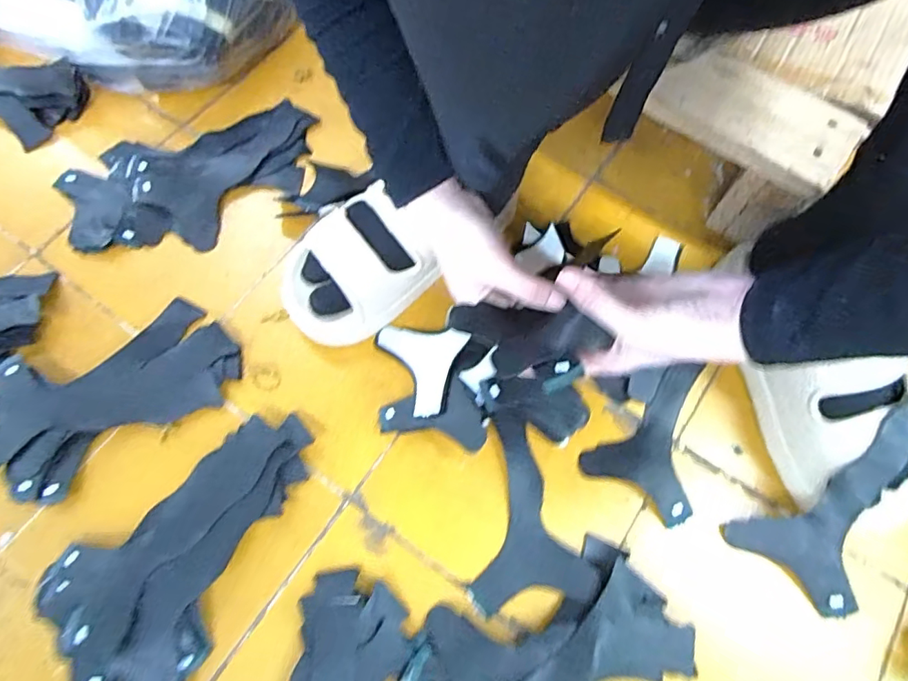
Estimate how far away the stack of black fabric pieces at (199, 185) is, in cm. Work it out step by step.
Edge pixels: (53, 187), (318, 120)
Actual size ≈ 28.0 cm
Size in the image = √((318 − 53)² + (187 − 120)²) = 273 px
Focal length ≈ 520 px
Depth = focal length × actual size ÷ size in the image = 520 × 28.0 ÷ 273 = 53.3 cm
